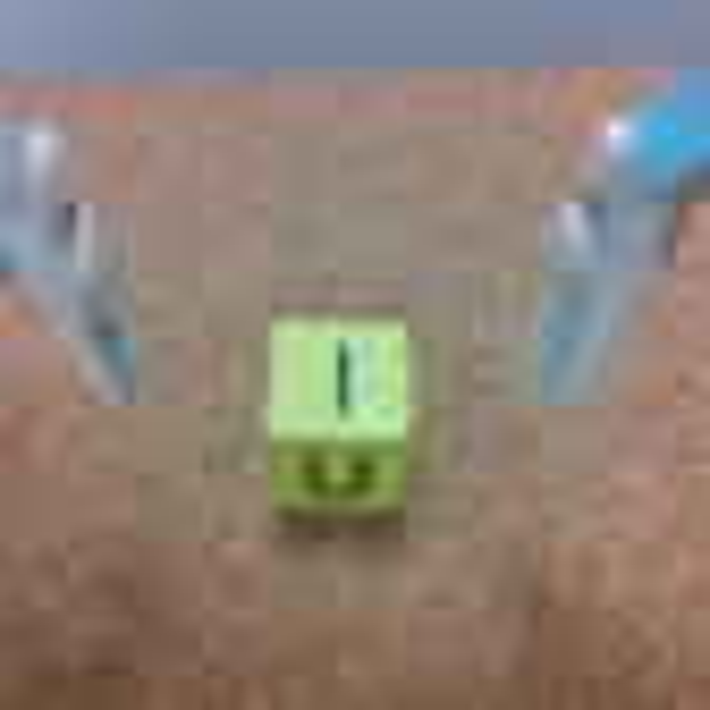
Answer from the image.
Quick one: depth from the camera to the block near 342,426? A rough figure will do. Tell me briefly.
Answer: Close to 21 centimetres.
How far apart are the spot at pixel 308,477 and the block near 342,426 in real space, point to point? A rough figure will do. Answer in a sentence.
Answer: That's roughly 2 centimetres.
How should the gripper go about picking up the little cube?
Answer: Center the jaws around its left and right sides, lower them, and close gently until it is held firmly.
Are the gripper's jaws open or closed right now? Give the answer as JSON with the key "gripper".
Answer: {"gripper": "open"}
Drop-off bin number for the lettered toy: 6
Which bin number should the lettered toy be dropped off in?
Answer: The lettered toy should go in bin number 6.
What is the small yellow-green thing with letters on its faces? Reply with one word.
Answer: Cube
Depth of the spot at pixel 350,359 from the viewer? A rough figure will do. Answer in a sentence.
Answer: It's roughly 22 centimetres from the lens.
